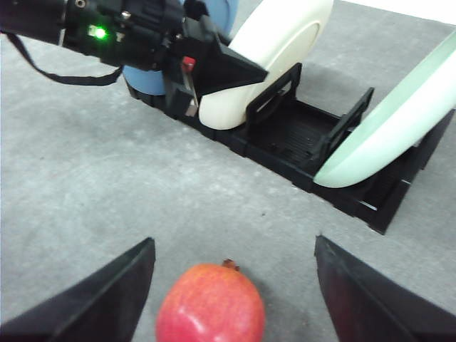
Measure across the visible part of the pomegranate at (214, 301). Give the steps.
Physical span ≈ 7.0 cm
Endpoints: (164, 301), (261, 301)
Apparent span = 261 - 164 = 97 px
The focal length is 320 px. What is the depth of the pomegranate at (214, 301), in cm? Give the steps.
Depth = focal length * physical span / apparent span = 320 * 7.0 / 97 = 23.1 cm
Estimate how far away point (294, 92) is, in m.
0.422
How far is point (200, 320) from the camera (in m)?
0.208
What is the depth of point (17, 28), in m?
0.234
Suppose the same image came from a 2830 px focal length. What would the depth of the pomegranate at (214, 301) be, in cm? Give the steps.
Depth = focal length * physical span / apparent span = 2830 * 7.0 / 97 = 204.2 cm
